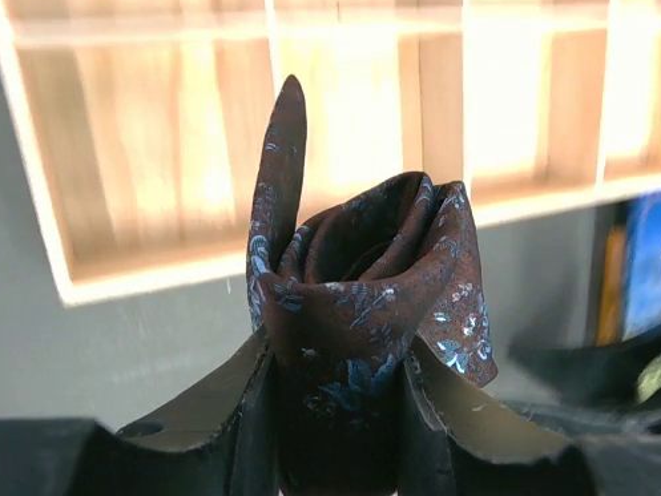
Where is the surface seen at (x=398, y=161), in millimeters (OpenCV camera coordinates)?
(44, -56, 337)

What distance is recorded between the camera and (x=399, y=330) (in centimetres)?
10.5

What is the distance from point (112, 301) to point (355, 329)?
0.756ft

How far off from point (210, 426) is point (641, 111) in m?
0.439

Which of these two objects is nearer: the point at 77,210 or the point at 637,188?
the point at 77,210

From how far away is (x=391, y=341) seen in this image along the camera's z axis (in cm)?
10.3

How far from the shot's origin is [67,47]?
9.90 inches

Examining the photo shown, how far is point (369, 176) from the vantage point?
13.02 inches

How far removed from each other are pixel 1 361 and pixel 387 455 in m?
0.250

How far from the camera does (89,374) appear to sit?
11.58 inches

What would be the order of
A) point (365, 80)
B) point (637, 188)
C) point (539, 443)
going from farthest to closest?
point (637, 188)
point (365, 80)
point (539, 443)

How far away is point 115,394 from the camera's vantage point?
30.3 centimetres

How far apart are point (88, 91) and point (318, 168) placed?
0.427ft

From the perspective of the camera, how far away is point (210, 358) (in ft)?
1.053

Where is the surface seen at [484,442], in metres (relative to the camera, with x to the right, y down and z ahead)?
(0.019, 0.025, 0.064)

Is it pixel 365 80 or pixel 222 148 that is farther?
pixel 365 80

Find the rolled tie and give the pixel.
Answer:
[353, 310]

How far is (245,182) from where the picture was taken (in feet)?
0.988
